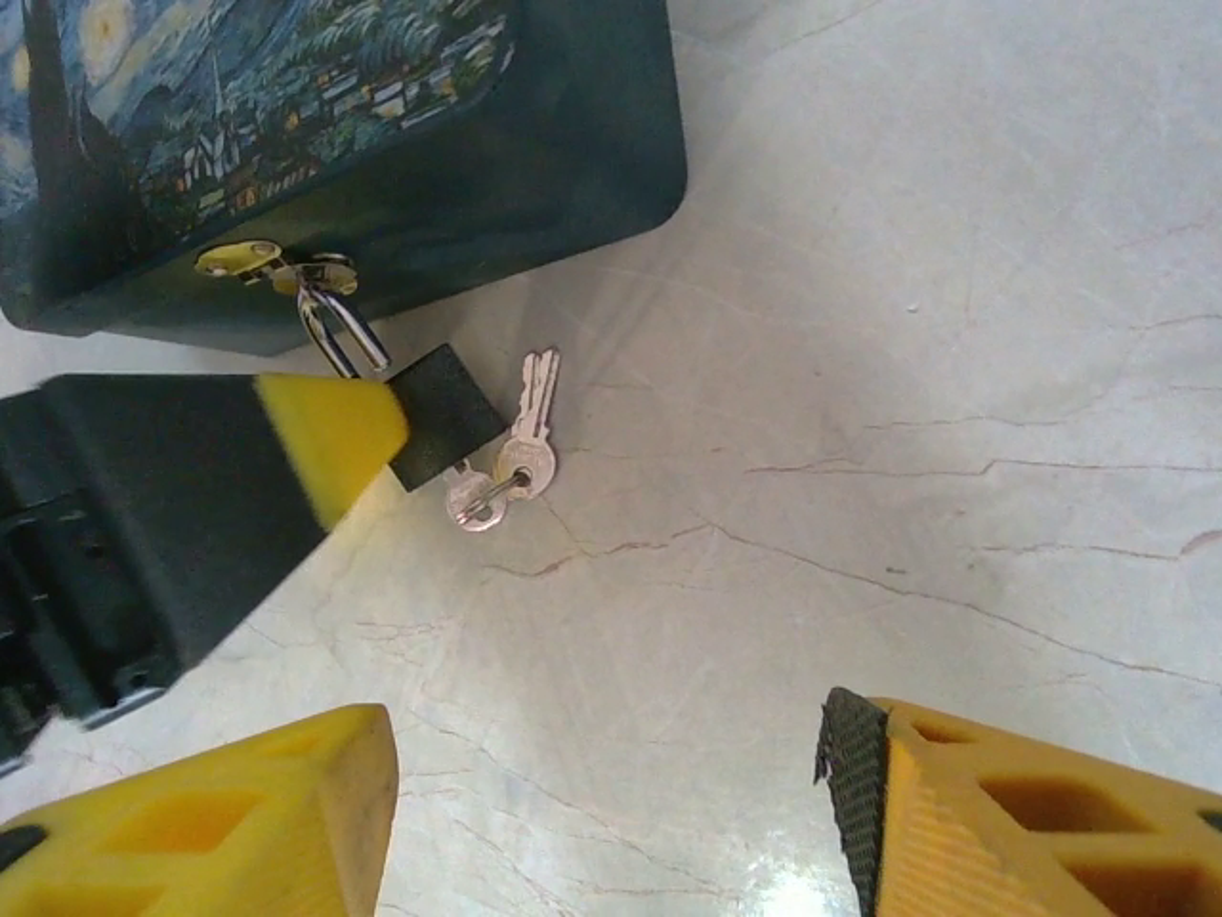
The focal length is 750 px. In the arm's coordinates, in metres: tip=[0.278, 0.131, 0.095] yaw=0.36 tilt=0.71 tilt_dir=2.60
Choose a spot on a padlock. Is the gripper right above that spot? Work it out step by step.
Padlock: pixel (443, 436)
Where the gripper would land: (792, 643)
Error right in the picture ~ -0.089 m
Error up in the picture ~ 0.051 m
Picture right, in the arm's axes = (cos(yaw), sin(yaw)) = (cos(0.36), sin(0.36)) = (0.936, 0.352)
Picture up, in the arm's axes = (-sin(yaw), cos(yaw)) = (-0.352, 0.936)
Move = error right * picture right + error up * picture up = -0.089 * (0.936, 0.352) + 0.051 * (-0.352, 0.936) = (-0.101, 0.016) m
Goal = tip + move = (0.278, 0.131) + (-0.101, 0.016) = (0.177, 0.147) m
Distance to move = sqrt((-0.101)**2 + 0.016**2) = 0.102 m
Lined up (within 0.02 m)? 0.102 >= 0.02, so no
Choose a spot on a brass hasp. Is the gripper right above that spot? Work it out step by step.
Brass hasp: pixel (245, 256)
Where the gripper would land: (792, 643)
Error right in the picture ~ -0.100 m
Error up in the picture ~ 0.086 m
Picture right, in the arm's axes = (cos(yaw), sin(yaw)) = (cos(0.36), sin(0.36)) = (0.936, 0.352)
Picture up, in the arm's axes = (-sin(yaw), cos(yaw)) = (-0.352, 0.936)
Move = error right * picture right + error up * picture up = -0.100 * (0.936, 0.352) + 0.086 * (-0.352, 0.936) = (-0.124, 0.045) m
Goal = tip + move = (0.278, 0.131) + (-0.124, 0.045) = (0.154, 0.176) m
Distance to move = sqrt((-0.124)**2 + 0.045**2) = 0.132 m
Lined up (within 0.02 m)? 0.132 >= 0.02, so no
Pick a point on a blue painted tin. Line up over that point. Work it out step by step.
Blue painted tin: pixel (478, 172)
Where the gripper would land: (792, 643)
Error right in the picture ~ -0.043 m
Error up in the picture ~ 0.094 m
Picture right, in the arm's axes = (cos(yaw), sin(yaw)) = (cos(0.36), sin(0.36)) = (0.936, 0.352)
Picture up, in the arm's axes = (-sin(yaw), cos(yaw)) = (-0.352, 0.936)
Move = error right * picture right + error up * picture up = -0.043 * (0.936, 0.352) + 0.094 * (-0.352, 0.936) = (-0.073, 0.073) m
Goal = tip + move = (0.278, 0.131) + (-0.073, 0.073) = (0.205, 0.204) m
Distance to move = sqrt((-0.073)**2 + 0.073**2) = 0.103 m
Lined up before the move (within 0.02 m)? 0.103 >= 0.02, so no
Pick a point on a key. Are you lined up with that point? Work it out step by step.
Key: pixel (537, 405)
Where the gripper would land: (792, 643)
Error right in the picture ~ -0.067 m
Error up in the picture ~ 0.058 m
Picture right, in the arm's axes = (cos(yaw), sin(yaw)) = (cos(0.36), sin(0.36)) = (0.936, 0.352)
Picture up, in the arm's axes = (-sin(yaw), cos(yaw)) = (-0.352, 0.936)
Move = error right * picture right + error up * picture up = -0.067 * (0.936, 0.352) + 0.058 * (-0.352, 0.936) = (-0.083, 0.031) m
Goal = tip + move = (0.278, 0.131) + (-0.083, 0.031) = (0.195, 0.162) m
Distance to move = sqrt((-0.083)**2 + 0.031**2) = 0.089 m
Lined up (within 0.02 m)? 0.089 >= 0.02, so no
